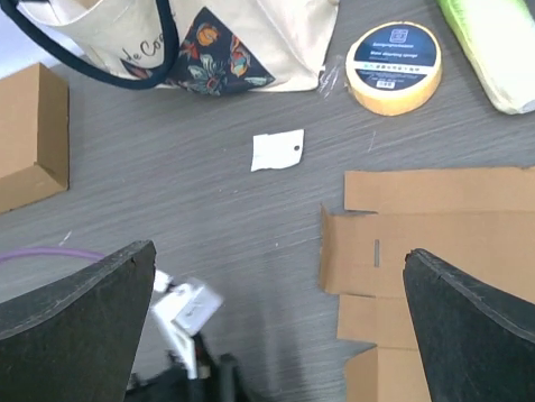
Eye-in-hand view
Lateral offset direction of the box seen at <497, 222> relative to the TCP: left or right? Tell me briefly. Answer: The box seen at <497, 222> lies to the gripper's right.
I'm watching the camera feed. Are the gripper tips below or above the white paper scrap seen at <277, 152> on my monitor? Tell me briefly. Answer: In the camera image, the gripper tips are below the white paper scrap seen at <277, 152>.
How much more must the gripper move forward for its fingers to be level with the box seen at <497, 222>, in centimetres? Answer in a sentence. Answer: The axial distance from the jaws to the box seen at <497, 222> is 19.0 centimetres.
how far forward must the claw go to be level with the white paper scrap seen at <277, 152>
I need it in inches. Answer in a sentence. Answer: Moving straight along its axis, the tool tip reaches the level of the white paper scrap seen at <277, 152> after 12.5 inches.
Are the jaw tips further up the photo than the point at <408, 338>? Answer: Yes.
